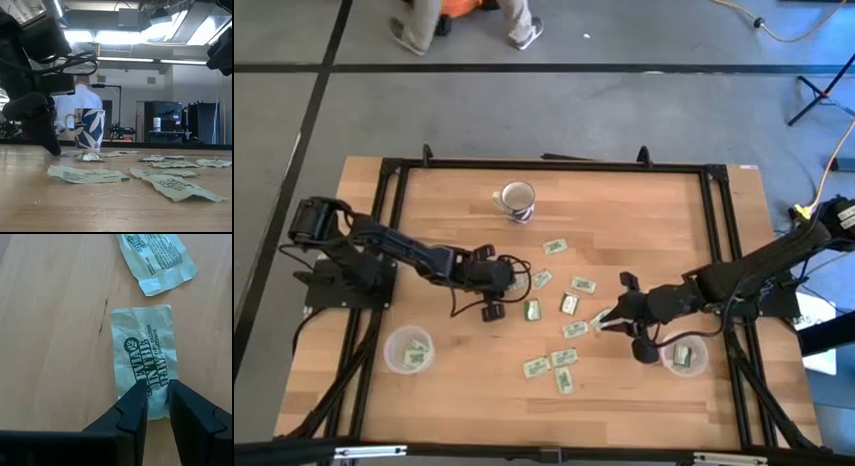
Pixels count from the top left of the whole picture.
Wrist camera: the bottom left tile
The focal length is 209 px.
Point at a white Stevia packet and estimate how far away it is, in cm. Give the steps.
Location: (142, 350)
Opposite edges: (140, 308), (150, 419)
Span in pixels = √((150 - 140)² + (419 - 308)²) = 111 px
Actual span ≈ 5.4 cm
Depth = focal length · actual span / span in pixels = 209 · 5.4 / 111 = 10.2 cm
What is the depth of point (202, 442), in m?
0.062
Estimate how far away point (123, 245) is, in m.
0.122
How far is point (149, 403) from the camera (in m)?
0.100
